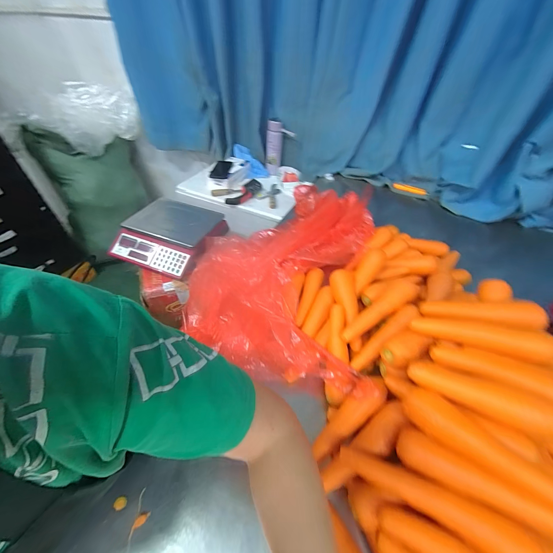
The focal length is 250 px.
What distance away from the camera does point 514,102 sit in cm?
73.1

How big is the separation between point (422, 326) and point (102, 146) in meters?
1.693

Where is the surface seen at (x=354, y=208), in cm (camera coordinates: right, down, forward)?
(23.8, -20.7, 74.8)

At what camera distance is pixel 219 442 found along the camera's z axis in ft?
0.685

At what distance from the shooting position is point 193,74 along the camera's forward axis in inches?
46.61

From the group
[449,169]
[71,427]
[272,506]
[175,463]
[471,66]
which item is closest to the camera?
[71,427]

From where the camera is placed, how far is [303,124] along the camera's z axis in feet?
3.649

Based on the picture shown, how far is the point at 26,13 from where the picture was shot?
1331 mm

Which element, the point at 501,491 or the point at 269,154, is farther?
the point at 269,154

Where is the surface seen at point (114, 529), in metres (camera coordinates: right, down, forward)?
(-0.216, 0.338, 0.328)

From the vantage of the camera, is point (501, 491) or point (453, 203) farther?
point (453, 203)

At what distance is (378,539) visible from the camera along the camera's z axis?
287mm

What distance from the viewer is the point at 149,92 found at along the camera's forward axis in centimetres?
134.9

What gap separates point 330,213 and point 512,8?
0.746 m

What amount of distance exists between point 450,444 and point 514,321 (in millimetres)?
225

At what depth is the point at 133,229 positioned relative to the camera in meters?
0.834

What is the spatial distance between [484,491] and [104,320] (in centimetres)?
42.3

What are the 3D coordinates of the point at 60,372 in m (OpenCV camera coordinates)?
(-0.119, 0.053, 0.136)

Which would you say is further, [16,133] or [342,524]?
[16,133]

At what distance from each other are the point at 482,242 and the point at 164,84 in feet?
5.499

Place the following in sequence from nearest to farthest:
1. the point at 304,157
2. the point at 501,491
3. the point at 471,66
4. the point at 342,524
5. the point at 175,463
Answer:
1. the point at 501,491
2. the point at 342,524
3. the point at 175,463
4. the point at 471,66
5. the point at 304,157

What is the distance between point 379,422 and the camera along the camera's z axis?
368 millimetres

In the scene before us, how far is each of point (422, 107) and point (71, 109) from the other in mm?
1645
